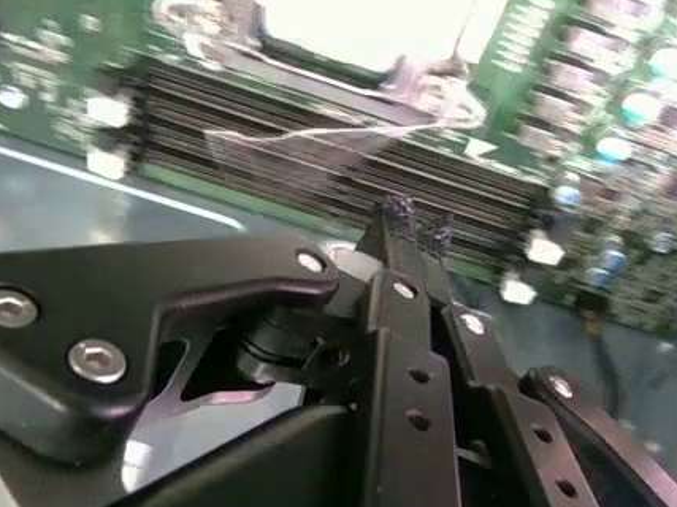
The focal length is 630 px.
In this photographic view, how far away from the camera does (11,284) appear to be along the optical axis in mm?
75

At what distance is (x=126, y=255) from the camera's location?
9.0 centimetres

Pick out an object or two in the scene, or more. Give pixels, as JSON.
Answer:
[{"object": "thin wire lever", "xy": [322, 132]}]

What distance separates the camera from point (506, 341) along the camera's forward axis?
224 mm

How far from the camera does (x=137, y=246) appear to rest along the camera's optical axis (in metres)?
0.093

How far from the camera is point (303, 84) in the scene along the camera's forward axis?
7.82 inches

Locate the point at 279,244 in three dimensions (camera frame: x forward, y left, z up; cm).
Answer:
(11.3, 1.0, 0.1)

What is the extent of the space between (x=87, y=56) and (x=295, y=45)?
7.0 cm

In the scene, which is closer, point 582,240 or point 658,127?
point 658,127

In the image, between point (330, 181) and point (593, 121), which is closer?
point (593, 121)

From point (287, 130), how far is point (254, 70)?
0.88 inches

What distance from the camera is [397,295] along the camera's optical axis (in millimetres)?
116

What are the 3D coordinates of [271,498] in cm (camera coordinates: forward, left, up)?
(6.9, 0.7, -2.7)

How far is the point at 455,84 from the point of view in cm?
19.0

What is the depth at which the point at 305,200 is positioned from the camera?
0.227 metres

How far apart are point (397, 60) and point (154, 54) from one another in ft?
0.252

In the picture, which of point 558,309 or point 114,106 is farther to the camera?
point 558,309

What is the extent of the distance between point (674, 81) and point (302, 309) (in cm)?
14.1
